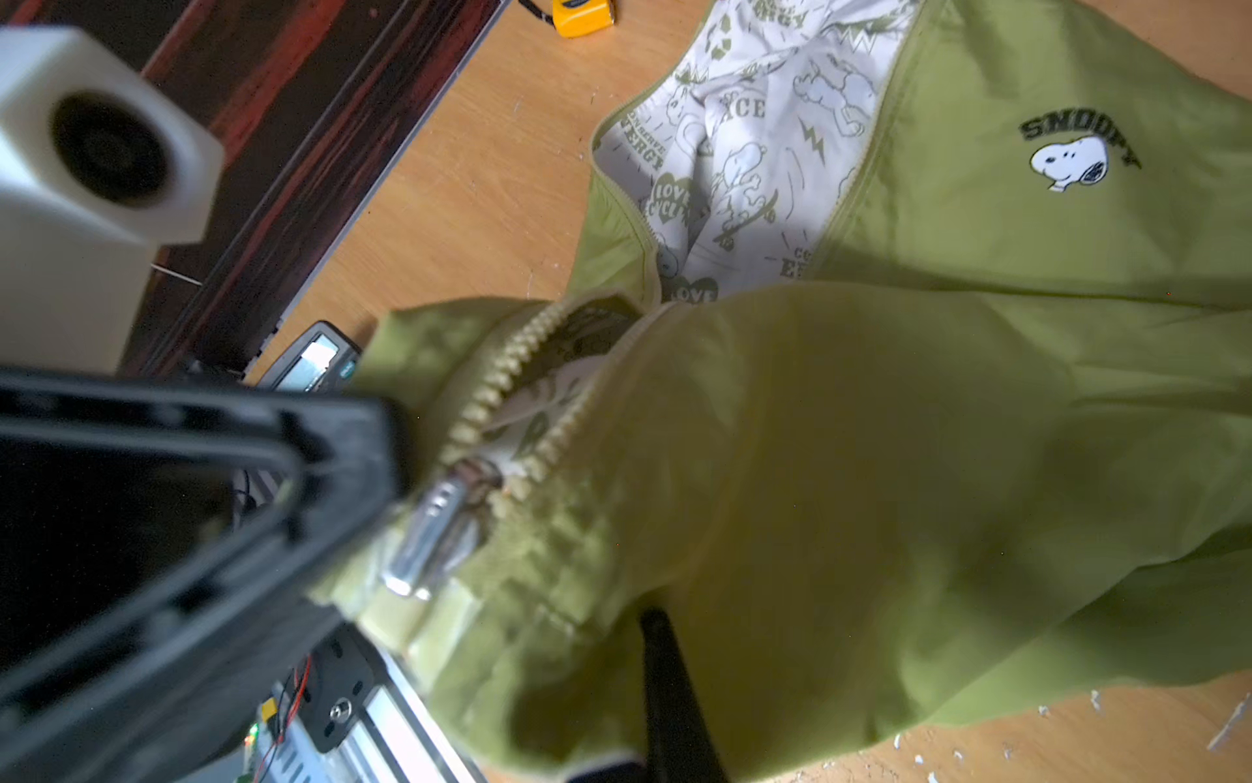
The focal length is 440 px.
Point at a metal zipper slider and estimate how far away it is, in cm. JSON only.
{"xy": [445, 534], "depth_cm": 7.0}
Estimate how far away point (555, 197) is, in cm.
39.7
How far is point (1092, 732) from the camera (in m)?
0.220
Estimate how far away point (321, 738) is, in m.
0.331
